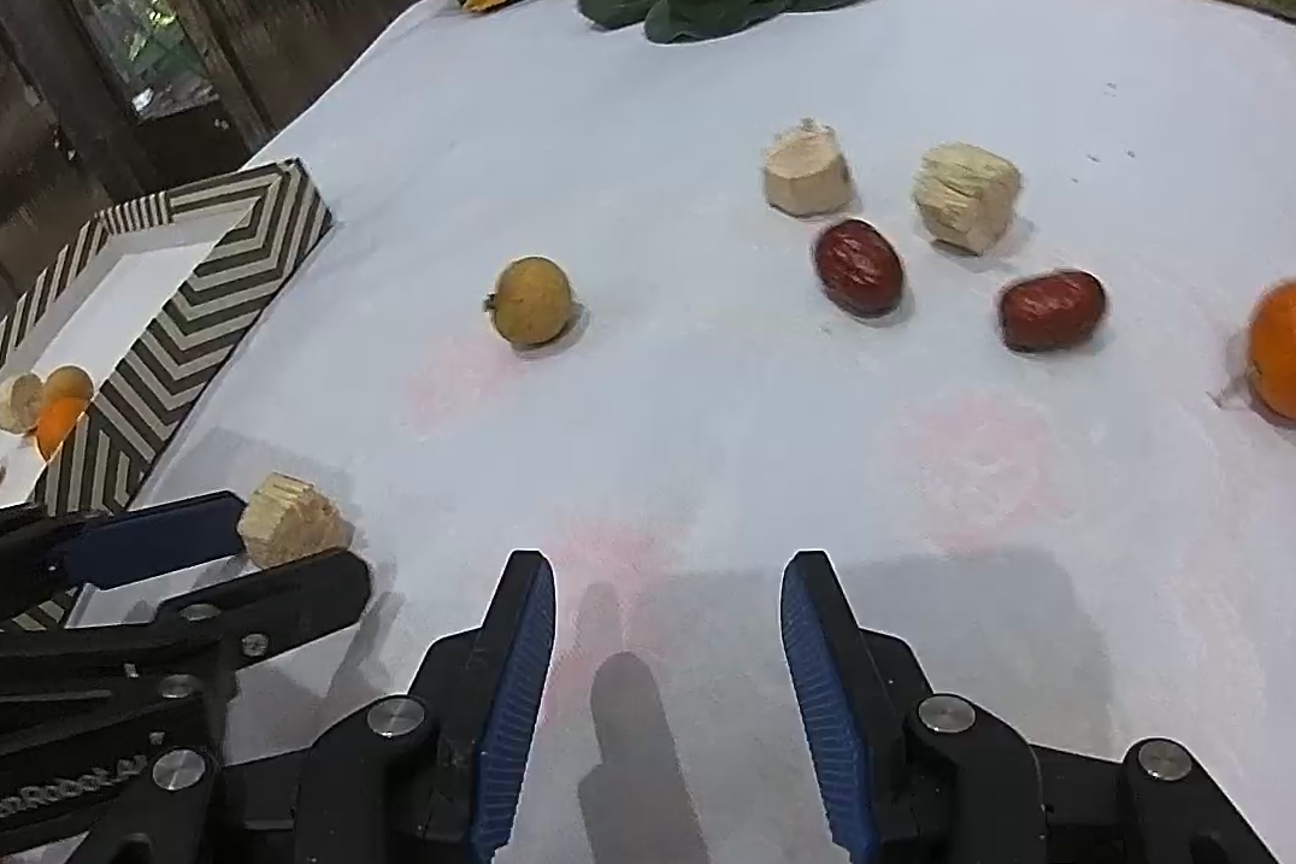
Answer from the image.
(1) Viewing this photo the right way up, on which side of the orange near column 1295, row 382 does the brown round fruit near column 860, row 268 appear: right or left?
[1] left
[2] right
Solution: [1] left
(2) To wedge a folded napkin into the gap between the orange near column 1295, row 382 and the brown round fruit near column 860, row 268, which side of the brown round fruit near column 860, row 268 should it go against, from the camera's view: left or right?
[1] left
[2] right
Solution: [2] right
